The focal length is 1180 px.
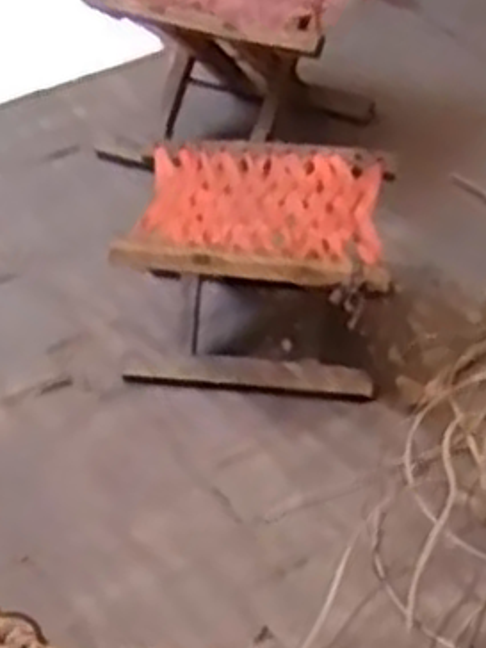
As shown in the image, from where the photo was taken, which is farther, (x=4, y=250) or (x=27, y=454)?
(x=4, y=250)

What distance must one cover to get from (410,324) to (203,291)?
0.267 meters

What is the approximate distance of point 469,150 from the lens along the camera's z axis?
1839 millimetres

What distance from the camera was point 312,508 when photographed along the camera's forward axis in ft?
4.018

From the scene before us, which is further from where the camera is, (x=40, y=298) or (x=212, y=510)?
(x=40, y=298)

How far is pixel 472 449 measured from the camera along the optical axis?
1251 mm

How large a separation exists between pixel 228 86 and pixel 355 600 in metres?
0.947

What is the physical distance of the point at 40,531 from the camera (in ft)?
3.883

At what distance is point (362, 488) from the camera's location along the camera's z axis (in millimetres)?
1232

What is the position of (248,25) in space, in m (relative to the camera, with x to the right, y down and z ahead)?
(0.004, -0.359, 1.500)

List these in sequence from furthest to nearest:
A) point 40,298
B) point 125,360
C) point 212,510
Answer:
point 40,298, point 125,360, point 212,510

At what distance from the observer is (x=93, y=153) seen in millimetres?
1764

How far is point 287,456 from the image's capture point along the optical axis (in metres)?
1.290

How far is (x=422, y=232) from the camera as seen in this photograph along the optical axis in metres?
1.685

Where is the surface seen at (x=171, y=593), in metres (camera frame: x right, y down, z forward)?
(-0.070, 0.265, 1.138)

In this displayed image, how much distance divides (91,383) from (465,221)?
2.089 ft

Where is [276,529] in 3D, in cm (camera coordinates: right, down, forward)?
(3.6, 21.2, 120.6)

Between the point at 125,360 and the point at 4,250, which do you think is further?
the point at 4,250

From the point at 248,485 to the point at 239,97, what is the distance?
757 mm

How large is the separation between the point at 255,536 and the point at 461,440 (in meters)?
0.246

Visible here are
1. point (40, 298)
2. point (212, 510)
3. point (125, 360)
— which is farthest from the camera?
point (40, 298)

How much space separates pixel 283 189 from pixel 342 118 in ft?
1.755

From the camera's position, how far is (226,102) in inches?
71.69
